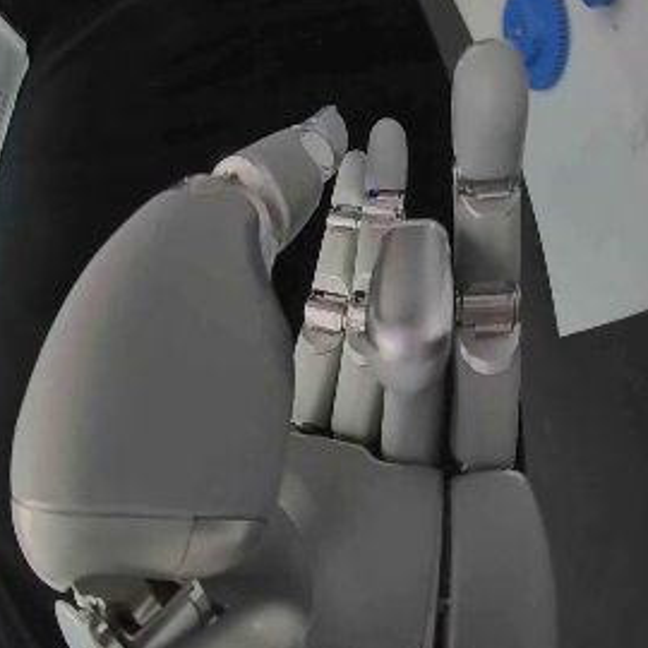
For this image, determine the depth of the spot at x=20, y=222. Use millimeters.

Roughly 783 mm

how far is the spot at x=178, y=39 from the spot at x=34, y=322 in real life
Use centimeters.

Roughly 78.4 cm

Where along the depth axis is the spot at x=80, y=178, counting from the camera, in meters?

Roughly 0.712 m

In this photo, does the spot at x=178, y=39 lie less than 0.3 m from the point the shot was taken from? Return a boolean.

False

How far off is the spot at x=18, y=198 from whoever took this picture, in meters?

Roughly 0.813 m

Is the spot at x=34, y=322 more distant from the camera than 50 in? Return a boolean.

False

